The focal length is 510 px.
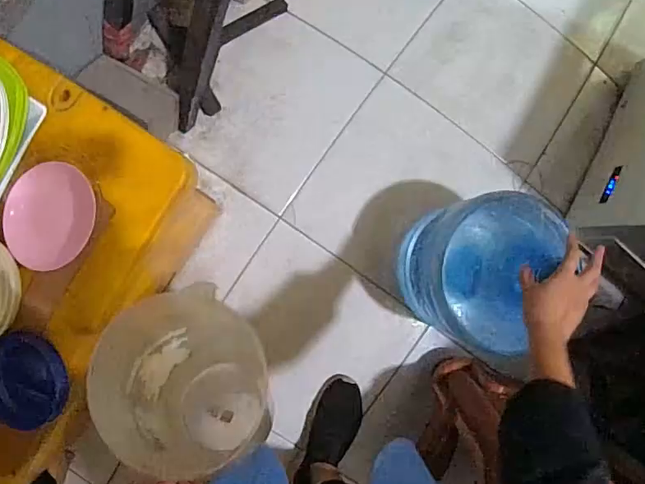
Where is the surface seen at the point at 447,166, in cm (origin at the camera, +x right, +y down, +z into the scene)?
(28.0, -17.3, 110.8)

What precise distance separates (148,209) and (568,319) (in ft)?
1.709

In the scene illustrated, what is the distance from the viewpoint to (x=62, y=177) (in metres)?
0.589

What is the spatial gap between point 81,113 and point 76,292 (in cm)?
24.0

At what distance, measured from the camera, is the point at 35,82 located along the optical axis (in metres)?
0.603

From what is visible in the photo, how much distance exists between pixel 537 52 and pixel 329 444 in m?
1.070

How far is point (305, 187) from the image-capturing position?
109.1 centimetres

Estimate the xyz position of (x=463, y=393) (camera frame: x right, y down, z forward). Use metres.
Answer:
(0.276, 0.290, 0.925)

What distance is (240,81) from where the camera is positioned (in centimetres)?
109.3

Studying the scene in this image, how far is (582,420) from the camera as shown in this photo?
42.2 centimetres

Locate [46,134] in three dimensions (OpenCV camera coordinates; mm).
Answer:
(-367, -154, 597)

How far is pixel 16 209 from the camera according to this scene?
1.865ft

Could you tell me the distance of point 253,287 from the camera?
1093 millimetres

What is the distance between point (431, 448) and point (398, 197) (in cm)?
51.4

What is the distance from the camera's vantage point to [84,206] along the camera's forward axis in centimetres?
58.1

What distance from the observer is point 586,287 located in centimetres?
54.1

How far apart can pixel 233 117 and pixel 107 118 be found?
19.60 inches
